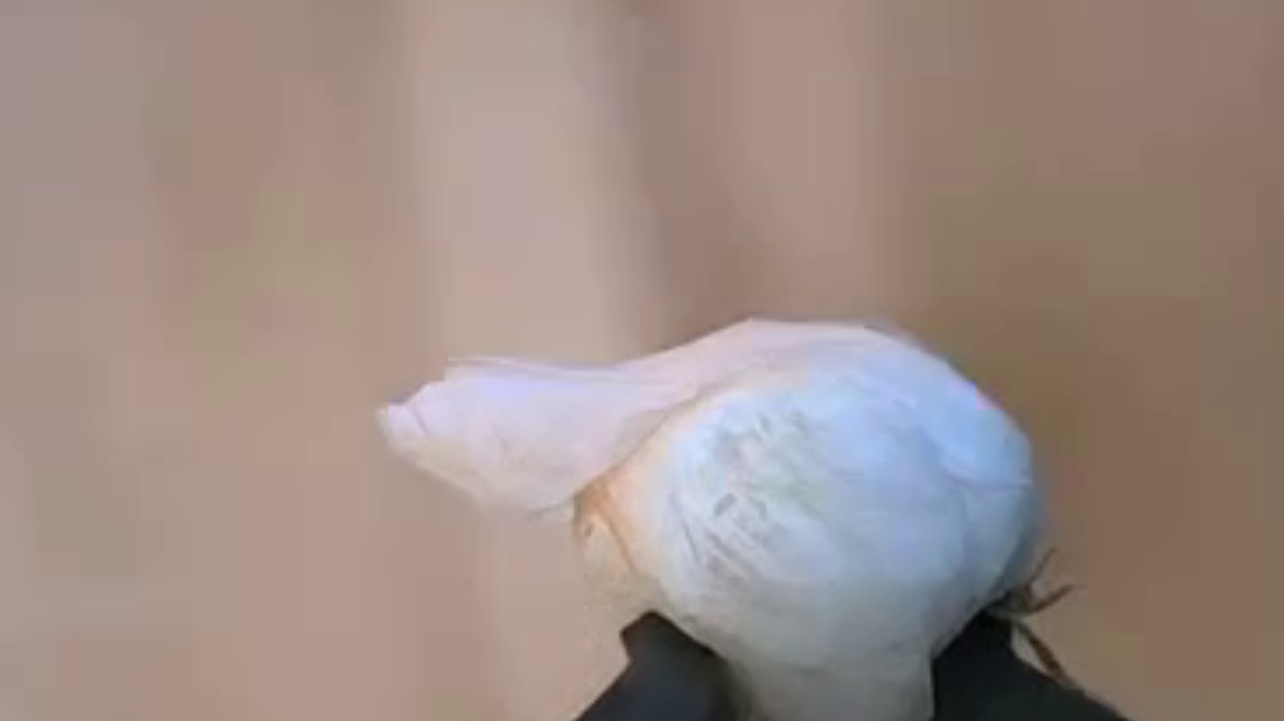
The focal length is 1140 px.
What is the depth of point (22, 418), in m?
0.214
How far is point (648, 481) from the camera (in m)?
0.098
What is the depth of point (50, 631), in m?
0.218
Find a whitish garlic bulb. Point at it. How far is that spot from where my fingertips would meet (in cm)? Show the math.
Where the fingertips would meet: at (810, 689), depth ≈ 11.0 cm
Whitish garlic bulb: at (799, 533), depth ≈ 9.1 cm
Ahead = object depth − fingertip depth = 9.1 − 11.0 = -1.9 cm
Right of the fingertips ≈ -0.3 cm
Down from the fingertips ≈ -1.6 cm
Total distance = √(ahead² + right² + down²) = √((-1.9)² + (-0.3)² + (-1.6)²) = 2.5 cm
